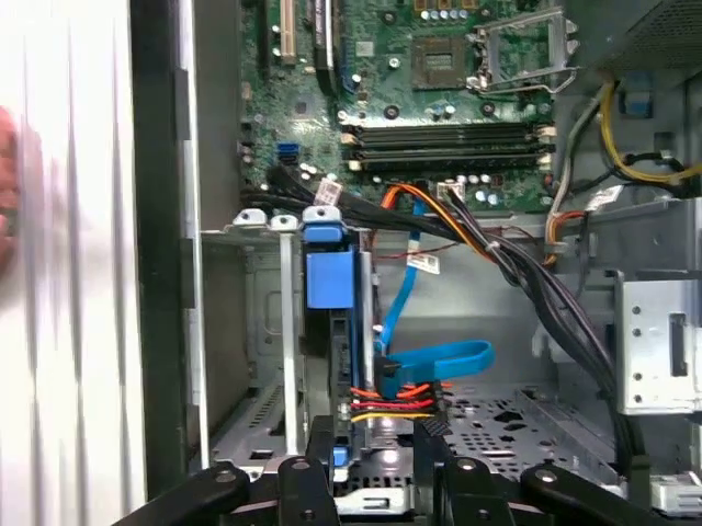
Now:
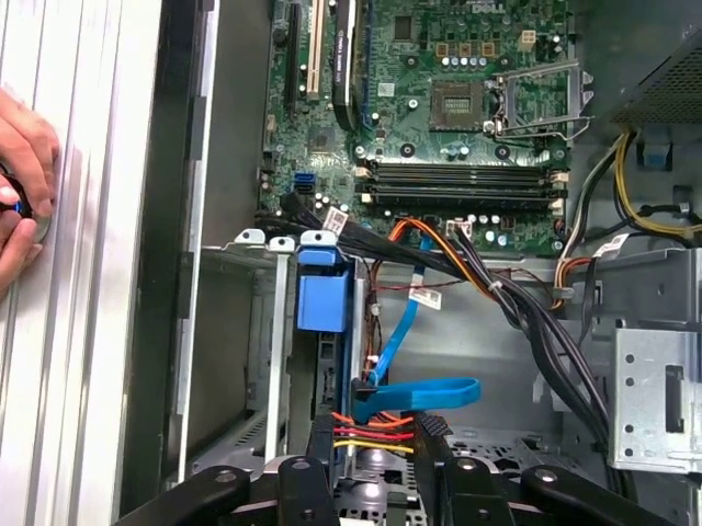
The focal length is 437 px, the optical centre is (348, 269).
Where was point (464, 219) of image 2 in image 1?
[454, 181]
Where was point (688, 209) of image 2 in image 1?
[669, 156]
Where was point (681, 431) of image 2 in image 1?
[685, 374]
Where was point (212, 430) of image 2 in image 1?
[221, 414]
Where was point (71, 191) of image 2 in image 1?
[36, 178]
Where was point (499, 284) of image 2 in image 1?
[496, 244]
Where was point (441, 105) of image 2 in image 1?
[423, 63]
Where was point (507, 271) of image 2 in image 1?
[498, 229]
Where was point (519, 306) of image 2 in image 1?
[517, 264]
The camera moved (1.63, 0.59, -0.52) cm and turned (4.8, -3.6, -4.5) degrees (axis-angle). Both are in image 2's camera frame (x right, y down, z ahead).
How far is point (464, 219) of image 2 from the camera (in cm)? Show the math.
In image 1: (454, 181)
Lens distortion: small
Without the rotation = (454, 181) rotated by (-4.8, 3.6, 4.5) degrees = (487, 227)
Disparity in x = 487 - 464 = 23 px
Pixels from centre = 487 - 348 = 139 px
Depth = (focal length * move right - pixels from centre * move ahead) / disparity = (437 * 1.63 - 139 * (-0.52)) / 23 = (712.31 - (-72.28)) / 23 = 784.59 / 23 = 34.1 cm
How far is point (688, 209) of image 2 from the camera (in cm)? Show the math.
In image 1: (669, 156)
Lens distortion: small
Without the rotation = (669, 156) rotated by (-4.8, 3.6, 4.5) degrees = (715, 217)
Disparity in x = 715 - 688 = 27 px
Pixels from centre = 715 - 348 = 367 px
Depth = (focal length * move right - pixels from centre * move ahead) / disparity = (437 * 1.63 - 367 * (-0.52)) / 27 = (712.31 - (-190.84)) / 27 = 903.15 / 27 = 33.4 cm
